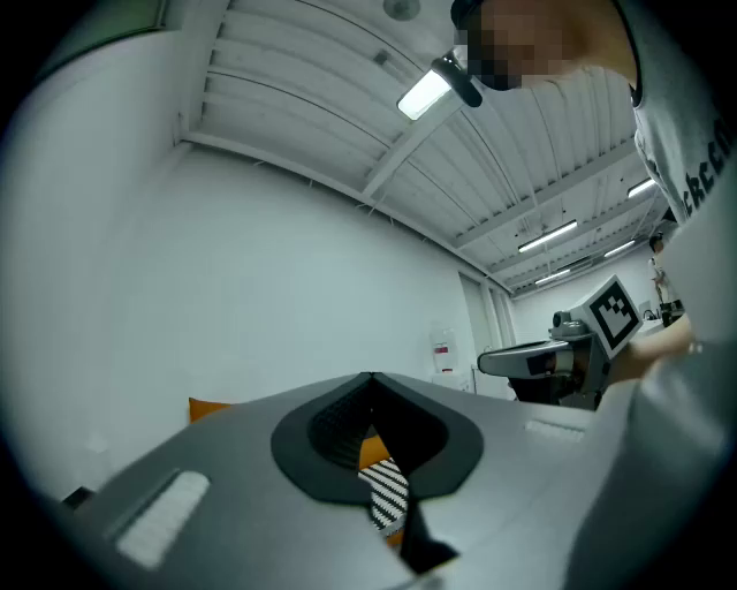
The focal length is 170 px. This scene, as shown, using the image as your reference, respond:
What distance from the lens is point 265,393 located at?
32.62 inches

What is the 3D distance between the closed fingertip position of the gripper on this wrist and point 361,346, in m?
1.254

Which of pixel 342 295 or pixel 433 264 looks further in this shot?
pixel 433 264

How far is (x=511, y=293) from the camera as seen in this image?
473.4cm

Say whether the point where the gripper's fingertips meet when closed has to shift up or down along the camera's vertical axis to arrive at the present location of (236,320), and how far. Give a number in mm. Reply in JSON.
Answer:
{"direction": "down", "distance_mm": 105}

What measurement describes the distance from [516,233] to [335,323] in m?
3.340

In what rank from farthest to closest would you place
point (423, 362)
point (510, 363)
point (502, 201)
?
point (502, 201) > point (423, 362) > point (510, 363)

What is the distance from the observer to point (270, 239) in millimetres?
1144

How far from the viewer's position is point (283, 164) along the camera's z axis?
1.229m

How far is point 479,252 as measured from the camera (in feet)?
9.925

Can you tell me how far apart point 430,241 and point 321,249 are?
6.112 feet

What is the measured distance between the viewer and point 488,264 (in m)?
3.455

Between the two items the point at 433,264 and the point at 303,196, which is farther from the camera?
the point at 433,264

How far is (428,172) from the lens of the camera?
157.6 centimetres

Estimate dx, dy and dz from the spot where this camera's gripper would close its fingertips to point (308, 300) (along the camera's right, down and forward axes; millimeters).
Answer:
(-444, -9, 1075)

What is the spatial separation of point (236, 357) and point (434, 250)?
8.846 feet

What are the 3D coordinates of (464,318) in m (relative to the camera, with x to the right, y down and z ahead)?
(1.456, 0.382, 2.470)

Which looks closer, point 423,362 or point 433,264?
point 423,362

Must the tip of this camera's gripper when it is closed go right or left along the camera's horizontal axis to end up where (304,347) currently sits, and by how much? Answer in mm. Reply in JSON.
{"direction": "left", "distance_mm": 433}

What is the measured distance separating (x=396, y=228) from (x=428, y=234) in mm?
484

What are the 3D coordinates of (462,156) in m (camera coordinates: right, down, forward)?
(0.935, -1.397, 1.365)

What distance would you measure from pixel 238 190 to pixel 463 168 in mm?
2163

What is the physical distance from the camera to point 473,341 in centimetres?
248.2

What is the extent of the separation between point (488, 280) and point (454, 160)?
3.419 meters

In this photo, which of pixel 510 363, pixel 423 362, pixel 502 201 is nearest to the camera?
pixel 510 363

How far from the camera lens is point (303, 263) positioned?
1.249 meters

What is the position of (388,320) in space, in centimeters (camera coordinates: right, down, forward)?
(17.0, 24.6, 156.0)
